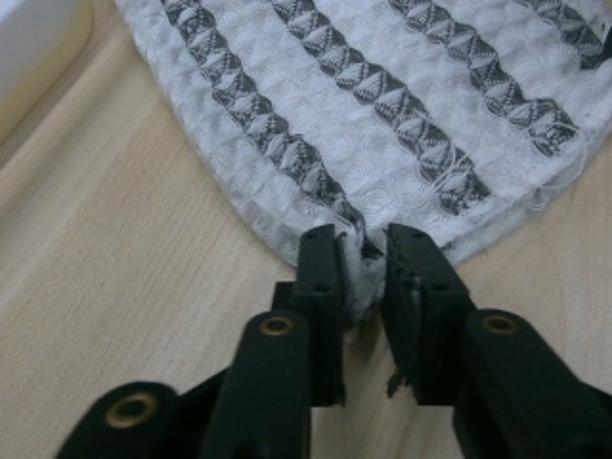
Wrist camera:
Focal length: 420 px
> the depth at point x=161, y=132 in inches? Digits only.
5.2
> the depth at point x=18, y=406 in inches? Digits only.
4.3
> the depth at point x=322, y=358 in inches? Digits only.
2.8
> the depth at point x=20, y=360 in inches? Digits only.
4.5
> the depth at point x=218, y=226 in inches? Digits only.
4.7
